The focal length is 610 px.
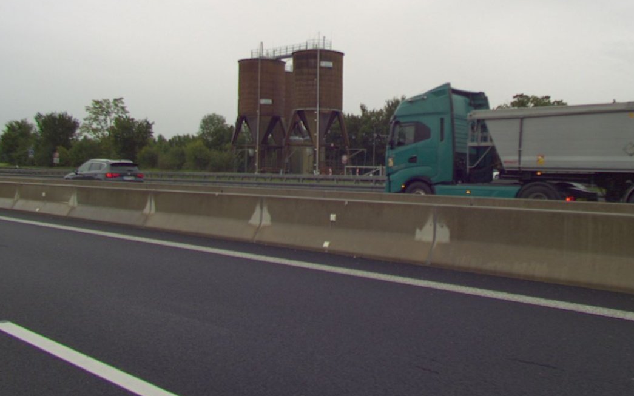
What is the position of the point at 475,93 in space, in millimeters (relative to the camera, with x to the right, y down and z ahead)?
(4652, -2963, 17476)

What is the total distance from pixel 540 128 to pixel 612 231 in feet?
33.4

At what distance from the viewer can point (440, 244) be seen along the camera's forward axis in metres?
8.13

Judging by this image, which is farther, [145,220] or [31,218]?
[31,218]

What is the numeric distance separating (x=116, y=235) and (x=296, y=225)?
413 centimetres

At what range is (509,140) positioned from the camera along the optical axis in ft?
54.7

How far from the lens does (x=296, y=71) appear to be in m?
71.4

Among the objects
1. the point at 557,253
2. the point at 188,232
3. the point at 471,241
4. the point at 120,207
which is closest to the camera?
the point at 557,253

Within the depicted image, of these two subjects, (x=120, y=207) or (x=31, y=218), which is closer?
(x=120, y=207)

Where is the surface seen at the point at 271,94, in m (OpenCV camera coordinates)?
(-5.92, -13.17, 78.18)

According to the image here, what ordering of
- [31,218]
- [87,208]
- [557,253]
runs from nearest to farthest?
[557,253]
[87,208]
[31,218]

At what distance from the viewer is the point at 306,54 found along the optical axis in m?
70.4

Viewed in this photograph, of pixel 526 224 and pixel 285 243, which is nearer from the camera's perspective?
pixel 526 224

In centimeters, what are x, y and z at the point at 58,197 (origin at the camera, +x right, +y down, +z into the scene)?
(-668, -2, 1583)

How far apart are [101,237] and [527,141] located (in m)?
12.6

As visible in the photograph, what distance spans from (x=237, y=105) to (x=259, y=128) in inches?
189

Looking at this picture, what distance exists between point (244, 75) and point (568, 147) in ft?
211

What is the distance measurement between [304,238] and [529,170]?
30.1ft

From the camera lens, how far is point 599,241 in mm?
6795

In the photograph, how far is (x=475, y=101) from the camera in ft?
57.2

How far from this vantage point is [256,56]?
78904mm

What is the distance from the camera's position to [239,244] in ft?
34.6

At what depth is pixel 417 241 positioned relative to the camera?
841cm
